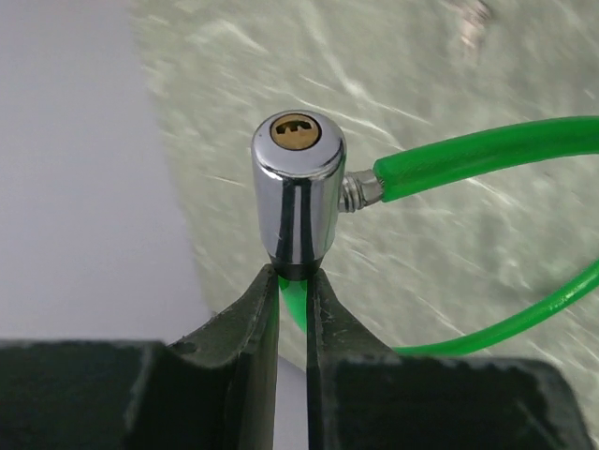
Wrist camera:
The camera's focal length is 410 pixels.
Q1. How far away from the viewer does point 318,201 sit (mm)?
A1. 91

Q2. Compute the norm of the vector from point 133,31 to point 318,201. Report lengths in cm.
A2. 68.1

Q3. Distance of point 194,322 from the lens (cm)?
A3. 81.7

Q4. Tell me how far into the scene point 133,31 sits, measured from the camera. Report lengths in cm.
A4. 64.2

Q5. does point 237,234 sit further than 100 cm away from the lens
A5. Nope.

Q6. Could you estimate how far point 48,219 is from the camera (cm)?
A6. 61.9

